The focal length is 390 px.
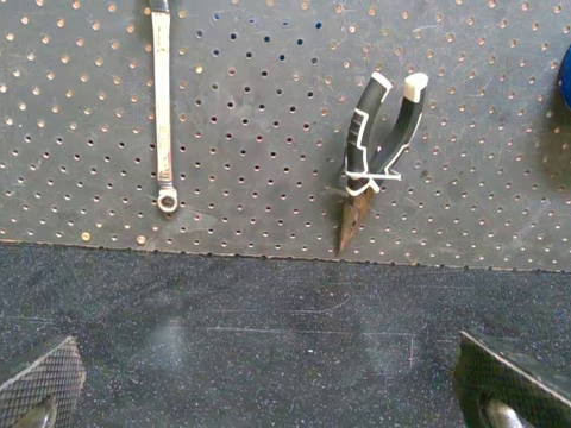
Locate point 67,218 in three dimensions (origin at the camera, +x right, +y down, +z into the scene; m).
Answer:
(-0.206, 0.004, 0.348)

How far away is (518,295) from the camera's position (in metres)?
0.377

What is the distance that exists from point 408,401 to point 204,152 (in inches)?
9.68

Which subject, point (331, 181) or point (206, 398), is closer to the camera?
point (206, 398)

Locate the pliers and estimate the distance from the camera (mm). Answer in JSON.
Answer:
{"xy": [378, 150], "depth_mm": 326}

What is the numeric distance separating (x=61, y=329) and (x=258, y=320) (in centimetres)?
15.0

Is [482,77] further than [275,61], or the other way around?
[482,77]

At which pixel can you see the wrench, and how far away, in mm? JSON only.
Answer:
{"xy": [162, 107], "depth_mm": 307}

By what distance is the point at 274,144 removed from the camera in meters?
0.334

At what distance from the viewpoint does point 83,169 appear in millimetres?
330

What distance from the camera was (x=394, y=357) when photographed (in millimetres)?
294

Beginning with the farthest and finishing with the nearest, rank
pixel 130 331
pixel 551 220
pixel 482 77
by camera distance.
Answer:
pixel 551 220 → pixel 482 77 → pixel 130 331

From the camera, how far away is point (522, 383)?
72mm

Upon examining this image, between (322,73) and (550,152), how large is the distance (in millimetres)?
218

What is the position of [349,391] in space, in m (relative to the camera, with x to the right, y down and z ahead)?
(0.043, 0.121, 0.265)

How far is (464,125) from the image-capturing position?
342 millimetres

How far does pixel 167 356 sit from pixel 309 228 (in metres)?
0.173

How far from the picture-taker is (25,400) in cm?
7.6

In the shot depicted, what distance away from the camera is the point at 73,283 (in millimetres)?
316
